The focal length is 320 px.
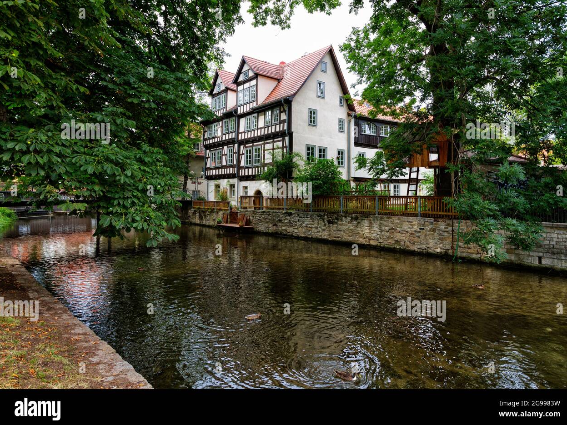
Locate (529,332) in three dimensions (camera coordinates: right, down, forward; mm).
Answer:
(4919, 2391, 6370)

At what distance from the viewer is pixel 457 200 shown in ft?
39.0

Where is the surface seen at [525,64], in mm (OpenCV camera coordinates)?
(8593, -5262, 11312)

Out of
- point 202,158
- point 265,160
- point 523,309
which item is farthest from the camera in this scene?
point 202,158

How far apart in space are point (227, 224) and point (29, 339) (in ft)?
70.8

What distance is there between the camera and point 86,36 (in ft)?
20.5

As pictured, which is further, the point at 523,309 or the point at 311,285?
the point at 311,285

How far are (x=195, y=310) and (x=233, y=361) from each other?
2.76 metres

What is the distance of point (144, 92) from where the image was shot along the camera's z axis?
24.3 ft

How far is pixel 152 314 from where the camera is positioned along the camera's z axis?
285 inches

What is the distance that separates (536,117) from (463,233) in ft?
15.9

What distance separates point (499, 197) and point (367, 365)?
985 centimetres

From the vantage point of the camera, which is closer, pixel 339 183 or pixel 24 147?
pixel 24 147

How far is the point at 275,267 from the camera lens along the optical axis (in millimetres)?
12662

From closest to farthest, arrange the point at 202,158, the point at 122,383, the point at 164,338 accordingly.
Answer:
the point at 122,383, the point at 164,338, the point at 202,158

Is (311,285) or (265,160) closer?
(311,285)

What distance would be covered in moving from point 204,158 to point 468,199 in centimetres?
3012

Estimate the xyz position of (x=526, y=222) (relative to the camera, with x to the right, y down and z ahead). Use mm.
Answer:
(8961, 370, 11733)

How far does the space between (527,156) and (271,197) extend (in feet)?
54.4

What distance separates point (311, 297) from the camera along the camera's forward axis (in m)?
8.70

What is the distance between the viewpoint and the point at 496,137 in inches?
497

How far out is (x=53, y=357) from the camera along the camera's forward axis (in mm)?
3793

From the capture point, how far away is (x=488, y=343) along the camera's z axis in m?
5.83
